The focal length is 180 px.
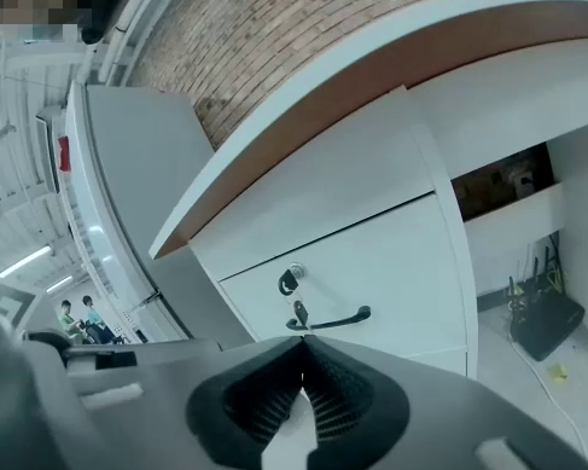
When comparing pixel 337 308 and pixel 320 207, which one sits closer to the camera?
pixel 320 207

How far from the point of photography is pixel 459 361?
13.6cm

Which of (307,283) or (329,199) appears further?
(307,283)

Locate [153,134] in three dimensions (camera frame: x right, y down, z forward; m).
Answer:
(-0.519, -0.375, 0.549)

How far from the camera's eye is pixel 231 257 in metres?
0.233

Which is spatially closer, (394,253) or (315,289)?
(394,253)

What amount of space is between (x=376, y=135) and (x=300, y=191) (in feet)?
0.249

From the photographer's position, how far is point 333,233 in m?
0.160

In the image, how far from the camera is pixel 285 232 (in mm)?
182

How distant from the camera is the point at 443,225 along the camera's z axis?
0.115 m

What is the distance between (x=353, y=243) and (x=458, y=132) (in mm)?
122

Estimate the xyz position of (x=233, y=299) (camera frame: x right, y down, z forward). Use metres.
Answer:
(-0.095, 0.099, 0.271)

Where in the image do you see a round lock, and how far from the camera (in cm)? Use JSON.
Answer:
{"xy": [297, 270], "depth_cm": 18.9}

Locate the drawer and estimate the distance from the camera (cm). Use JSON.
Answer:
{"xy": [364, 266], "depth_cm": 15.7}

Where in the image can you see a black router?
(545,315)

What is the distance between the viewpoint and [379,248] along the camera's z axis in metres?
0.144

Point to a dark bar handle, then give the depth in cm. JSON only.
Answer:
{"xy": [335, 323], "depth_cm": 17.9}

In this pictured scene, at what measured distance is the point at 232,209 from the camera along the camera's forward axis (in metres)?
0.203

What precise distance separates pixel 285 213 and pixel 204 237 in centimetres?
13.9

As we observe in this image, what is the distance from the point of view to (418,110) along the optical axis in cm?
9.8

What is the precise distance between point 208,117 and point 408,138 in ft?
3.303
